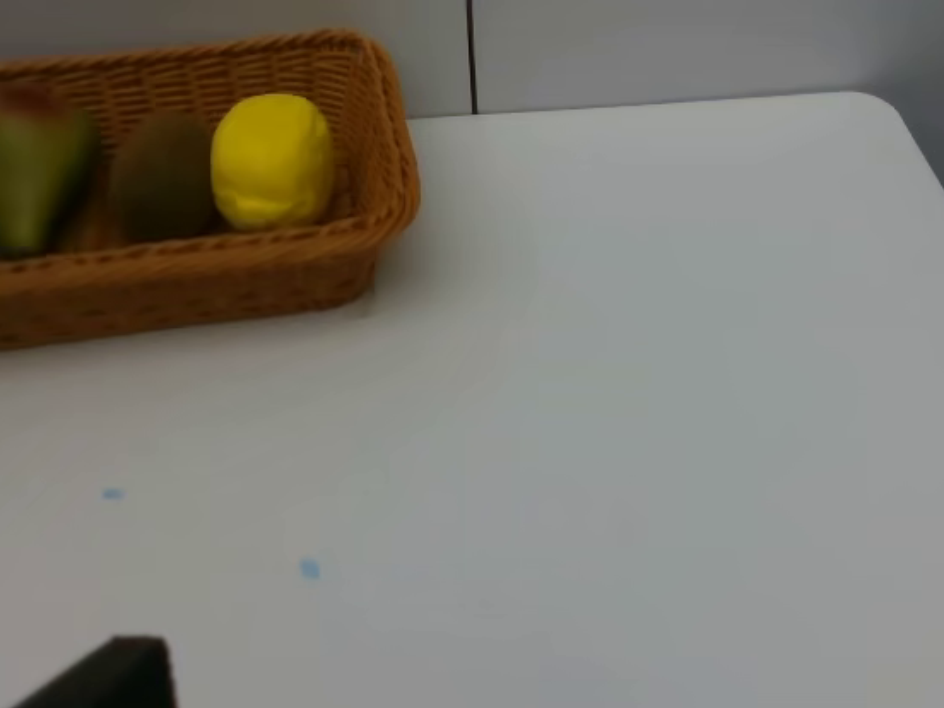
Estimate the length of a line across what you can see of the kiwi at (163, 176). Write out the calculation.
Physical size: about 4.9 cm
Edges: (110, 179), (209, 174)
Size in pixels = sqrt((209 - 110)^2 + (179 - 174)^2) = 99 px
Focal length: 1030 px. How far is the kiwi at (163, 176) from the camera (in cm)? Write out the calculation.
Depth = focal length * physical size / size in pixels = 1030 * 4.9 / 99 = 51.0 cm
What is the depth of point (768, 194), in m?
0.625
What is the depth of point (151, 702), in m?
0.112
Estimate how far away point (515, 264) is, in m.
0.580
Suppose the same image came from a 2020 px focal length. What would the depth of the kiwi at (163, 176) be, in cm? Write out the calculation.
Depth = focal length * physical size / size in pixels = 2020 * 4.9 / 99 = 100.0 cm
